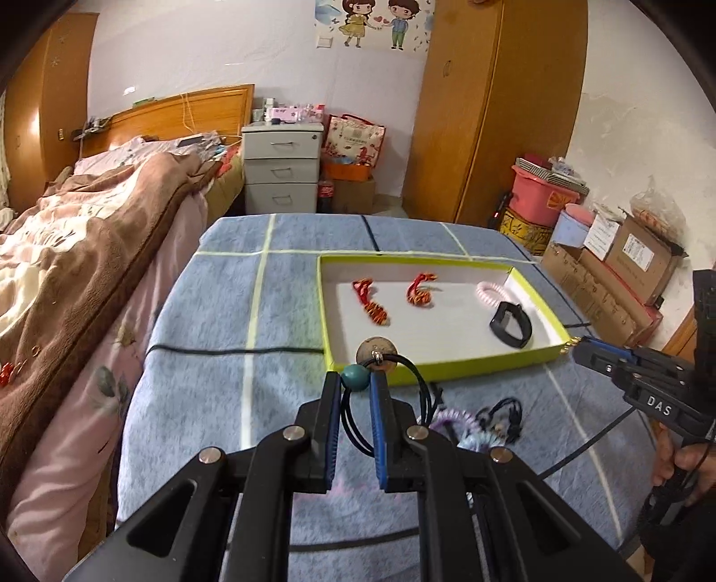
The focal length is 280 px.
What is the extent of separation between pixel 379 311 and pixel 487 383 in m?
0.13

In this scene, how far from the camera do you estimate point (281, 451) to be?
0.07m

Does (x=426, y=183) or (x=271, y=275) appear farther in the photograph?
(x=426, y=183)

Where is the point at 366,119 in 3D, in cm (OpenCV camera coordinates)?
(8.0, -120.8, 145.8)

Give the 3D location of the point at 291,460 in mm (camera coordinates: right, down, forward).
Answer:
(-17, 41, 65)

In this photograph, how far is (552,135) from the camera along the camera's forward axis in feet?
2.74

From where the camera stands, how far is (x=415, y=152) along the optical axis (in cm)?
151.8

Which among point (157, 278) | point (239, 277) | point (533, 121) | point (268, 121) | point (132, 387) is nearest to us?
point (239, 277)

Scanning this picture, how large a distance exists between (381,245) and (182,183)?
0.65 m

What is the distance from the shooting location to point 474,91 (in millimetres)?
806

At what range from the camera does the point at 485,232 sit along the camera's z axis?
50.1 centimetres

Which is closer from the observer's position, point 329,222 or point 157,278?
point 329,222

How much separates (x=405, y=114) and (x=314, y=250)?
165.7 cm

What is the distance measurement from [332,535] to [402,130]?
76.91 inches

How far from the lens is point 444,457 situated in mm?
63

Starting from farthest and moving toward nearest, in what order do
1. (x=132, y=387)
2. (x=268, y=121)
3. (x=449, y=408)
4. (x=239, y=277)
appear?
1. (x=268, y=121)
2. (x=132, y=387)
3. (x=239, y=277)
4. (x=449, y=408)

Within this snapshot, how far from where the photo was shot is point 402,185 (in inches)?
70.72

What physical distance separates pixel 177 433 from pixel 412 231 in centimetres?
42.8

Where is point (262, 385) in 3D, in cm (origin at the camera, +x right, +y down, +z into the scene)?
(-7.2, 6.1, 20.5)

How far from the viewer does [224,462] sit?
2.39 inches

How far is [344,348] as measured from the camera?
0.800ft

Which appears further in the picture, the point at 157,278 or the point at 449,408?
the point at 157,278

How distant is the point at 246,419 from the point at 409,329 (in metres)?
0.17
